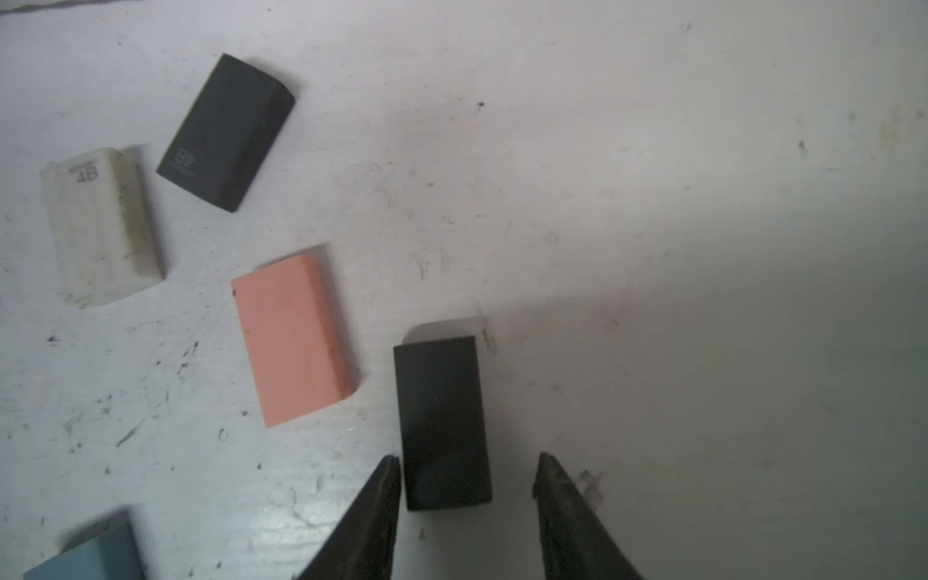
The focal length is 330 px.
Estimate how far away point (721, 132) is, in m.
0.110
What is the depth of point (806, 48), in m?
0.112
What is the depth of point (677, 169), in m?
0.110
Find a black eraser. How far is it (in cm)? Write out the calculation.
Position in the image: (227, 134)
Endpoints: (194, 194), (261, 71)
Apparent size = sqrt((261 - 194)^2 + (194 - 71)^2) = 140 px
True size: about 4.5 cm
Distance = focal length * true size / apparent size = 330 * 4.5 / 140 = 10.6 cm
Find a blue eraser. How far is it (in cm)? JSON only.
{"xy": [104, 558], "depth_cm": 9.7}
